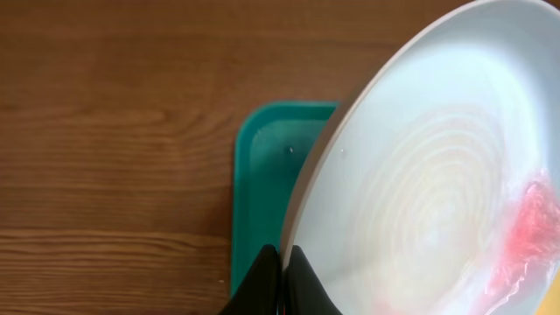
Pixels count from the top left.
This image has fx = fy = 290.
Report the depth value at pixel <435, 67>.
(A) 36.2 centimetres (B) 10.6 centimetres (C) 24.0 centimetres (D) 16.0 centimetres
B
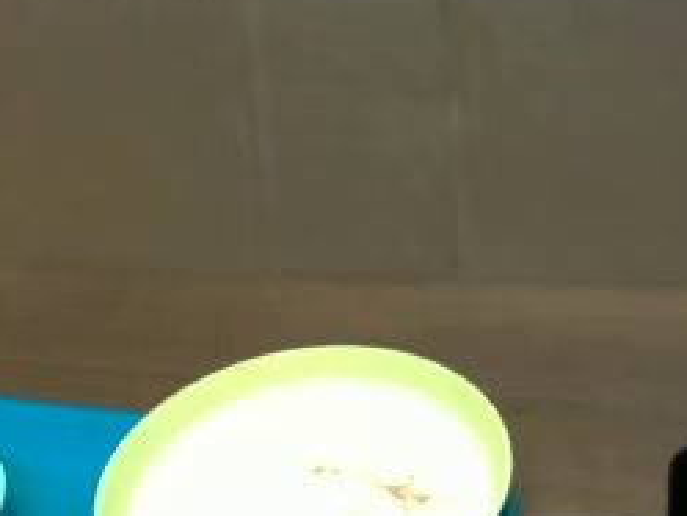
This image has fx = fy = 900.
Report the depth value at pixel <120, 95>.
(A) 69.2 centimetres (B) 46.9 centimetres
A
